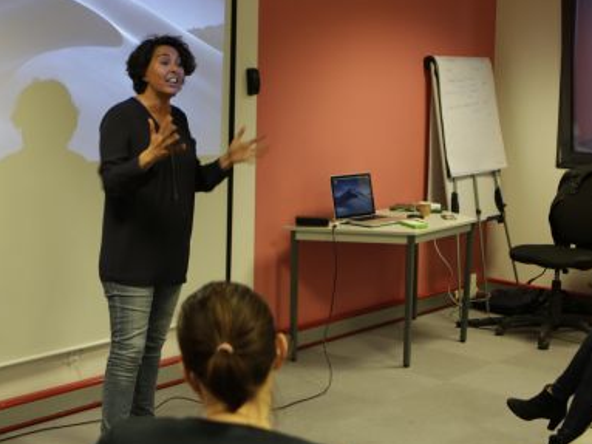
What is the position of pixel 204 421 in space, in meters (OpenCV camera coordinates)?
(-0.14, 0.31, 1.62)

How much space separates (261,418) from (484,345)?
4.49 meters

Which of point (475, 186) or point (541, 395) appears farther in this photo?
point (475, 186)

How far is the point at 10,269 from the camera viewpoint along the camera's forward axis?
441cm

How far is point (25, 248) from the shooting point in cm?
446

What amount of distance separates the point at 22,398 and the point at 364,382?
1693 mm

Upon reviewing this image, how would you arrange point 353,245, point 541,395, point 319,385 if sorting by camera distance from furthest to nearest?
point 353,245, point 319,385, point 541,395

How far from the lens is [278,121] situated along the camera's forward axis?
18.6ft

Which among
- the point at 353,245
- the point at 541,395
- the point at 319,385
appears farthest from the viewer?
the point at 353,245

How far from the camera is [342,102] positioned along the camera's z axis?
610 cm

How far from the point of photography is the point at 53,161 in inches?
178

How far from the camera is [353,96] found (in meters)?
6.16

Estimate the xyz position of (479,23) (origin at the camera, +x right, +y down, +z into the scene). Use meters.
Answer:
(1.30, -1.40, 7.19)

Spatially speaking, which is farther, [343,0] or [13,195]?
[343,0]

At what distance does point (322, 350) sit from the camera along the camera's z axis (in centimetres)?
587

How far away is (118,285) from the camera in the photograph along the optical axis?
3874mm

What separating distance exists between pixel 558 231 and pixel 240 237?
221 cm

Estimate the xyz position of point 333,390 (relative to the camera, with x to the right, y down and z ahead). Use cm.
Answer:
(19, 84, 512)

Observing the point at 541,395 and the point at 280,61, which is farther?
the point at 280,61

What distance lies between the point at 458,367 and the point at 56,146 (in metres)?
2.47

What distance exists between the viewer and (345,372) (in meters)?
5.44

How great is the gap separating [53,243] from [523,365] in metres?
2.65

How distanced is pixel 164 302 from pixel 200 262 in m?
1.22
